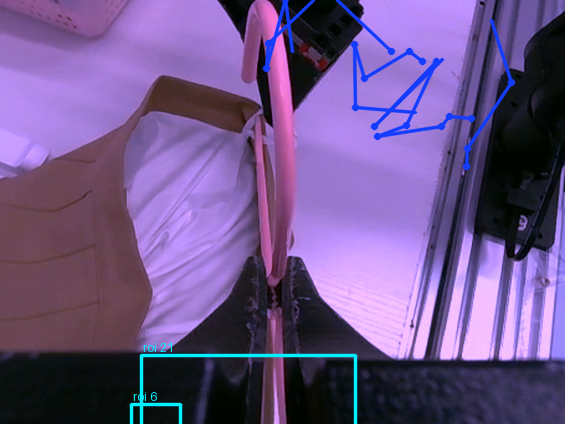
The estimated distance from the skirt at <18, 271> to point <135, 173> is 12.8 cm.
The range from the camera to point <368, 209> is 44.5 cm.
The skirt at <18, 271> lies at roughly 37.1 cm from the camera.
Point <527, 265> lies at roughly 42.9 cm from the camera.
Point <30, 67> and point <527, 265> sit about 51.5 cm from each other.
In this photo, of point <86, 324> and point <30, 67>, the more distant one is point <30, 67>.
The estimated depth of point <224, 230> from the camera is 41.2 cm.
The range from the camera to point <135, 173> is 43.9 cm.
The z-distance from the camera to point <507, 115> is 49.2 cm.
